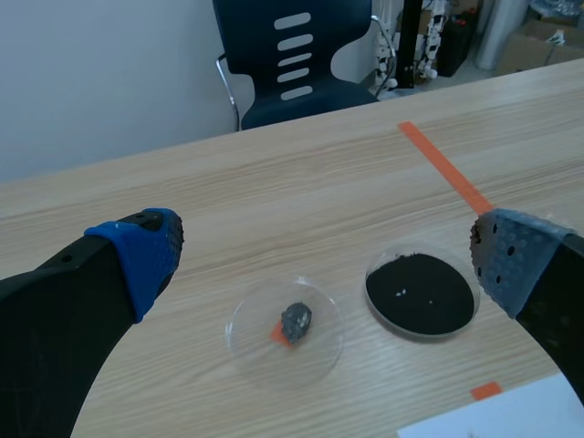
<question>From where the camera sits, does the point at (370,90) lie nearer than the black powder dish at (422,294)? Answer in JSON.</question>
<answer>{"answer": false}</answer>
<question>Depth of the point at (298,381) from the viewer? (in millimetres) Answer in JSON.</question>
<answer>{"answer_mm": 252}</answer>
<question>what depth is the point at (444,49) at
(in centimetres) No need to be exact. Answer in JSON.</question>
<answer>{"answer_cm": 189}</answer>
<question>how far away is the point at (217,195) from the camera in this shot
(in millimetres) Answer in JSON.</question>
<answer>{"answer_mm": 400}</answer>
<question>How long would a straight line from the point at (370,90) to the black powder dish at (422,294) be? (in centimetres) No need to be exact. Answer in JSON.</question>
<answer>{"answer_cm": 175}</answer>
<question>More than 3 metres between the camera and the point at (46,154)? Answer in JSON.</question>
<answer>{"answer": false}</answer>
